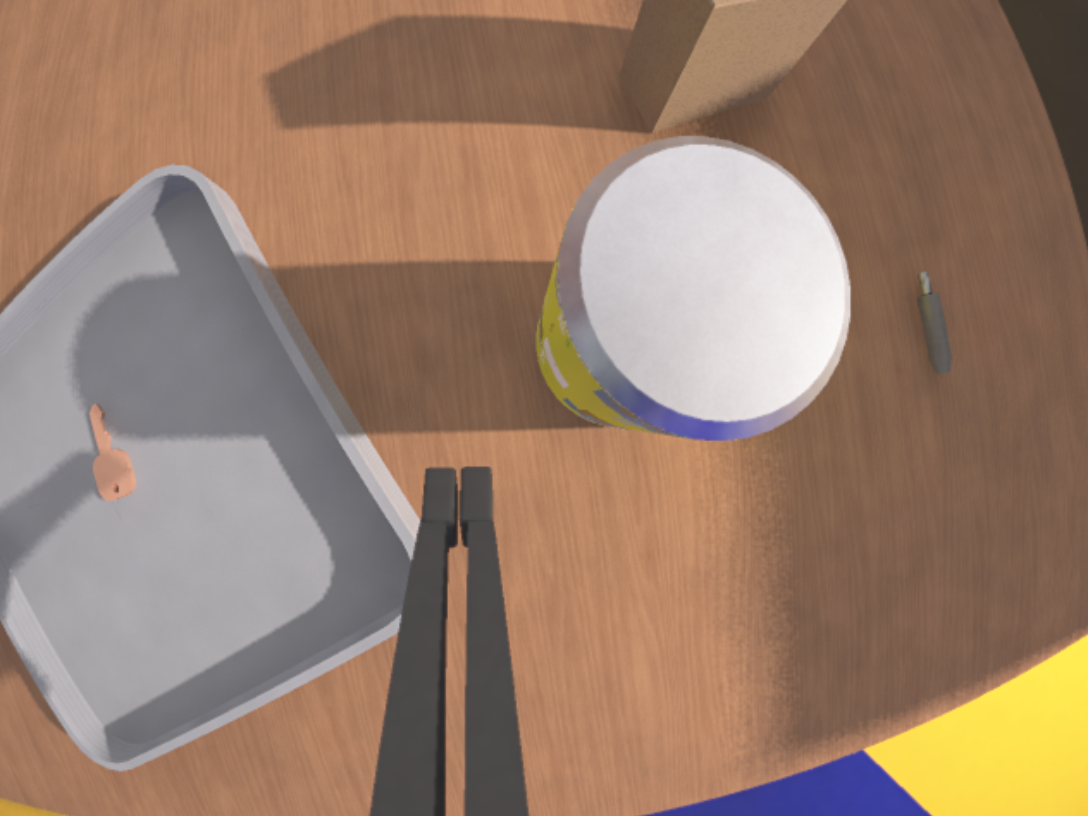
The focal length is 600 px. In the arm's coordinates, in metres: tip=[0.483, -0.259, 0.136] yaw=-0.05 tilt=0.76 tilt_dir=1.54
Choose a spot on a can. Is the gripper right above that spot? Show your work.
Can: at (694, 295)
Spot straight below the gripper: (482, 452)
Offset right in the picture ≈ 0.049 m
Offset up in the picture ≈ 0.039 m
Picture right, in the arm's axes = (cos(yaw), sin(yaw)) = (cos(-0.05), sin(-0.05)) = (0.999, -0.050)
Picture up, in the arm's axes = (-sin(yaw), cos(yaw)) = (0.050, 0.999)
Move = offset right × picture right + offset up × picture up = 0.049 × (0.999, -0.050) + 0.039 × (0.050, 0.999) = (0.051, 0.037) m
Target = tip + move = (0.483, -0.259) + (0.051, 0.037) = (0.534, -0.222) m
Distance to move = √(0.051² + 0.037²) = 0.063 m
Lined up (within 0.02 m)? 0.063 ≥ 0.02, so no
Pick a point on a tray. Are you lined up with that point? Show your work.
Tray: at (214, 501)
Spot straight below the gripper: (482, 452)
Offset right in the picture ≈ -0.115 m
Offset up in the picture ≈ -0.019 m
Picture right, in the arm's axes = (cos(yaw), sin(yaw)) = (cos(-0.05), sin(-0.05)) = (0.999, -0.050)
Picture up, in the arm's axes = (-sin(yaw), cos(yaw)) = (0.050, 0.999)
Move = offset right × picture right + offset up × picture up = -0.115 × (0.999, -0.050) + (-0.019) × (0.050, 0.999) = (-0.116, -0.013) m
Target = tip + move = (0.483, -0.259) + (-0.116, -0.013) = (0.367, -0.272) m
Distance to move = √((-0.116)² + (-0.013)²) = 0.117 m
Lined up (within 0.02 m)? 0.117 ≥ 0.02, so no
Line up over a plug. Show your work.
Plug: at (933, 326)
Spot straight below the gripper: (482, 452)
Offset right in the picture ≈ 0.206 m
Offset up in the picture ≈ 0.050 m
Picture right, in the arm's axes = (cos(yaw), sin(yaw)) = (cos(-0.05), sin(-0.05)) = (0.999, -0.050)
Picture up, in the arm's axes = (-sin(yaw), cos(yaw)) = (0.050, 0.999)
Move = offset right × picture right + offset up × picture up = 0.206 × (0.999, -0.050) + 0.050 × (0.050, 0.999) = (0.208, 0.040) m
Target = tip + move = (0.483, -0.259) + (0.208, 0.040) = (0.691, -0.219) m
Distance to move = √(0.208² + 0.040²) = 0.212 m
Already lined up (within 0.02 m)? 0.212 ≥ 0.02, so no
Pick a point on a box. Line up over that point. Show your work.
Box: at (715, 54)
Spot straight below the gripper: (482, 452)
Offset right in the picture ≈ 0.086 m
Offset up in the picture ≈ 0.138 m
Picture right, in the arm's axes = (cos(yaw), sin(yaw)) = (cos(-0.05), sin(-0.05)) = (0.999, -0.050)
Picture up, in the arm's axes = (-sin(yaw), cos(yaw)) = (0.050, 0.999)
Move = offset right × picture right + offset up × picture up = 0.086 × (0.999, -0.050) + 0.138 × (0.050, 0.999) = (0.093, 0.134) m
Target = tip + move = (0.483, -0.259) + (0.093, 0.134) = (0.576, -0.125) m
Distance to move = √(0.093² + 0.134²) = 0.163 m
Already lined up (within 0.02 m)? 0.163 ≥ 0.02, so no
